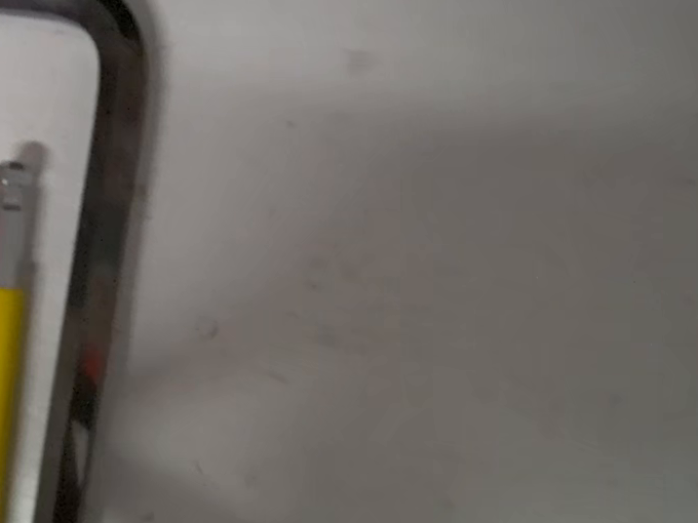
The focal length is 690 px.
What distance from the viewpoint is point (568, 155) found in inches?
4.91

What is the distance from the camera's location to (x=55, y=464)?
110 mm

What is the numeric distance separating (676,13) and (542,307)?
0.150 ft

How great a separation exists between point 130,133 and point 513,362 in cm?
6.9

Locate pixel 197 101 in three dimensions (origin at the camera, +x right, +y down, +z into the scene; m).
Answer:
(-0.025, -0.025, 0.114)

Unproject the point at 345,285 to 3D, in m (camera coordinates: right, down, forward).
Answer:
(-0.002, 0.004, 0.120)

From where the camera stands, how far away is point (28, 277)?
0.362 feet

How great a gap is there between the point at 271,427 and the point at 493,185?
5.0 centimetres

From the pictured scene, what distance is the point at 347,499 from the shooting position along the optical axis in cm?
12.2

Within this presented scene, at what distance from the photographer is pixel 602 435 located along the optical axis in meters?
0.13

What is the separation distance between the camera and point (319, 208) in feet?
0.39

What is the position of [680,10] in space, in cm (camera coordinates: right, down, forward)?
(4.6, -3.6, 12.6)

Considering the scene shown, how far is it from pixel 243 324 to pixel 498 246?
1.62 inches

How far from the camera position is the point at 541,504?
12.6cm

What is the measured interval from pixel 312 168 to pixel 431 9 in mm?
30

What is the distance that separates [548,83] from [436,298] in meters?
0.04

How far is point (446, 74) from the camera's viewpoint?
0.397ft

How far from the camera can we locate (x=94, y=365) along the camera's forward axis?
0.364ft
